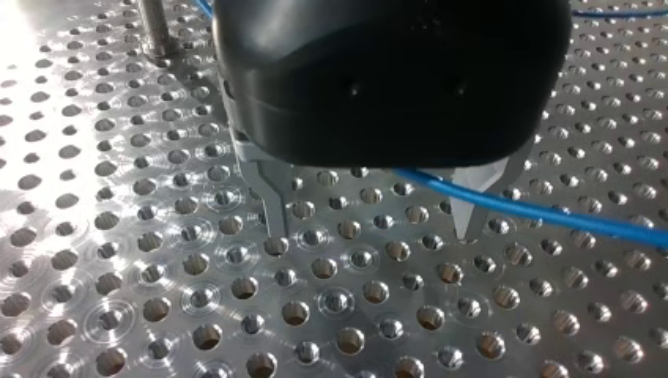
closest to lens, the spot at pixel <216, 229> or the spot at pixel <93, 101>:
spot at pixel <216, 229>
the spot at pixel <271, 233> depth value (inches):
6.7
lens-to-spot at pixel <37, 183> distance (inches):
7.5
